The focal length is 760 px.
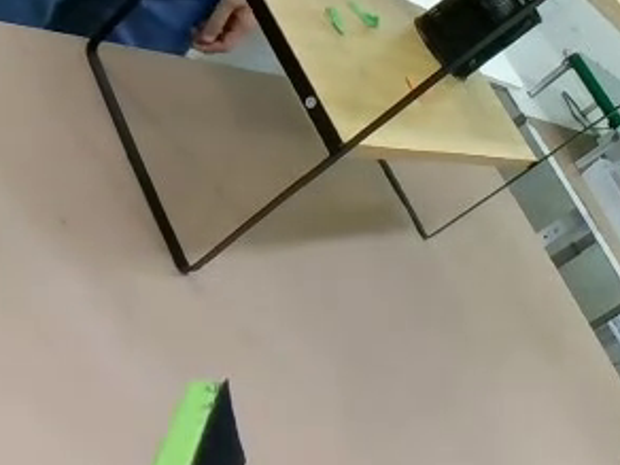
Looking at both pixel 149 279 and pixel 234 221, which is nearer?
pixel 149 279

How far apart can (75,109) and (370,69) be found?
232mm

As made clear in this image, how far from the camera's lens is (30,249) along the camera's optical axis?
1.552ft

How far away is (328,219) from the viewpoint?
0.772 m

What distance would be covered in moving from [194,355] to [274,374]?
76 millimetres

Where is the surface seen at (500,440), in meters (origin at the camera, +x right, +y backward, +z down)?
(0.195, -0.765, 0.220)

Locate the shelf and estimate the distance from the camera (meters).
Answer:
[364,56], 0.570 meters

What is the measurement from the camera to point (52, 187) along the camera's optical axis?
0.517 m

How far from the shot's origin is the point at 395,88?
578 millimetres

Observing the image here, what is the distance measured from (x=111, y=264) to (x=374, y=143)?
0.198 meters

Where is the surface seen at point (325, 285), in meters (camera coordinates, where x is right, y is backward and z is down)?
(0.014, -0.700, 0.049)

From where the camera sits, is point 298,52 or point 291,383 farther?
point 291,383

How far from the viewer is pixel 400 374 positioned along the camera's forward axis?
27.54 inches

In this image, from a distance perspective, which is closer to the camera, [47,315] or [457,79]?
[47,315]

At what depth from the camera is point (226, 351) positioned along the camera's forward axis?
55.4cm

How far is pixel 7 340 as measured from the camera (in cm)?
42.2

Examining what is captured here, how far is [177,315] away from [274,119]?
331mm

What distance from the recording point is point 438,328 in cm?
80.8
